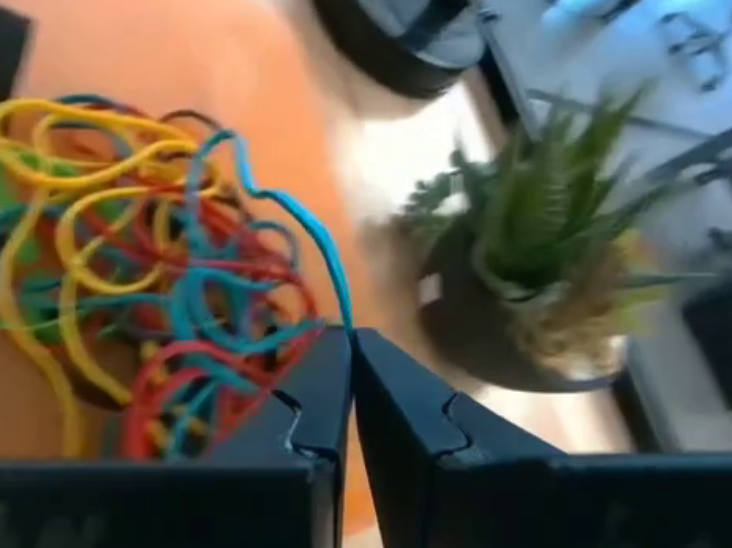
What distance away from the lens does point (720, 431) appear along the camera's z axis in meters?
2.12

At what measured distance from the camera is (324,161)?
27.0 cm

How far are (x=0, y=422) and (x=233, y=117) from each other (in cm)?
16.5

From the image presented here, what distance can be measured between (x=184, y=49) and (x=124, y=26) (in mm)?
29

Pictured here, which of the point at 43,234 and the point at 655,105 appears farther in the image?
the point at 655,105

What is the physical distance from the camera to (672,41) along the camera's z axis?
366.1 centimetres

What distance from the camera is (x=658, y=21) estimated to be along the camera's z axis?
3649 mm

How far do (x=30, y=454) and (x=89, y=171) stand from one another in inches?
3.53

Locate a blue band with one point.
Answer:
[313, 228]

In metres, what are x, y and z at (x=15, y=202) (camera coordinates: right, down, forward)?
(-0.110, -0.022, 0.149)

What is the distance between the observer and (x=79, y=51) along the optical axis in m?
0.21

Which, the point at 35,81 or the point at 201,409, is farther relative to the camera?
the point at 35,81

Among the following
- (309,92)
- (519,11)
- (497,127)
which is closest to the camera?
(309,92)

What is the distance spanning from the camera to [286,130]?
26.4cm

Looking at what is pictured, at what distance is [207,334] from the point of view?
145mm

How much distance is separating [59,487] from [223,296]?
5.08 inches

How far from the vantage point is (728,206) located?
2.73 m

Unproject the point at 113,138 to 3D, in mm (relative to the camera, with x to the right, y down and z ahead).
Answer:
(-91, -49, 176)
